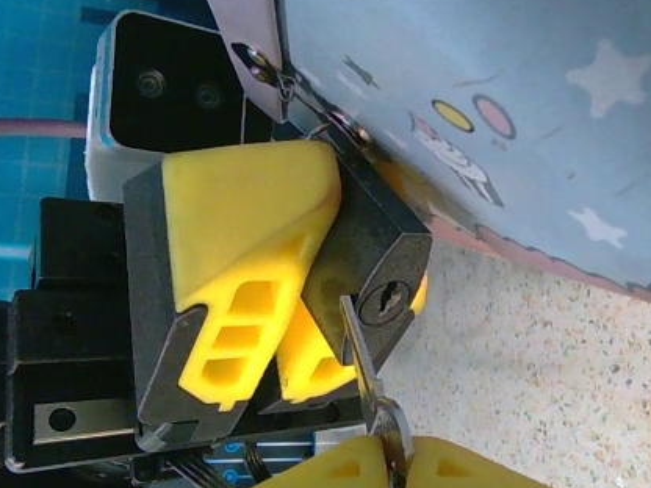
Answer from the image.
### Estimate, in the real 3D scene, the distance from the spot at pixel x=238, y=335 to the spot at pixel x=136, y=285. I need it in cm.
approx 2.5 cm

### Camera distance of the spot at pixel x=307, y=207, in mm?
Its depth is about 115 mm.

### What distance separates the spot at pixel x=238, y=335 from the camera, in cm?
Roughly 13.2 cm.

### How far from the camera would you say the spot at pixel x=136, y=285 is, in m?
Looks like 0.136 m.

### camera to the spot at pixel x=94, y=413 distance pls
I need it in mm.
About 160 mm.

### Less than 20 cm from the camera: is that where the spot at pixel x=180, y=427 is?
yep

